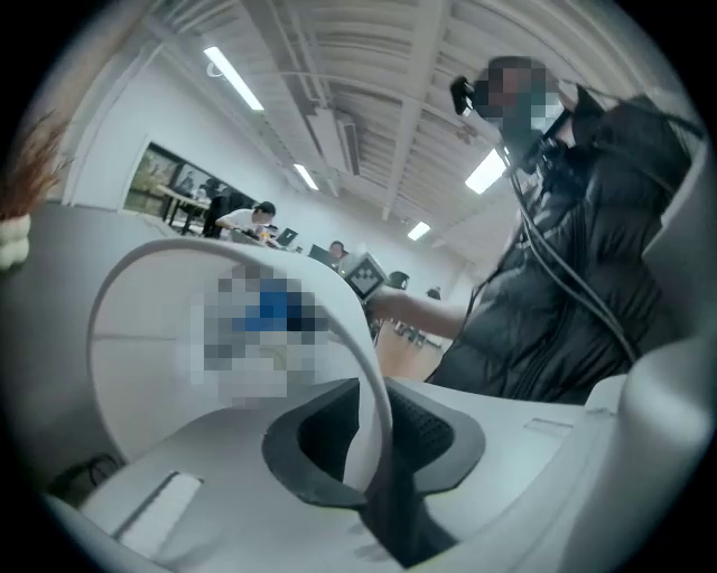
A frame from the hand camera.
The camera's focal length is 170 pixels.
Determine the distance from the point at (x=286, y=151) to the point at (x=469, y=150). Give it in cm. Leave out the unit.
Answer:
420
Need depth of the point at (x=469, y=150) from the camera. Give it in cm. Leave out the unit.
Answer:
158
what depth is the point at (x=260, y=143) at
Give it in cm. Leave out the unit.
Answer:
269
Depth estimate for the point at (x=294, y=196), please. Give it in cm. Leave out the unit.
Answer:
485
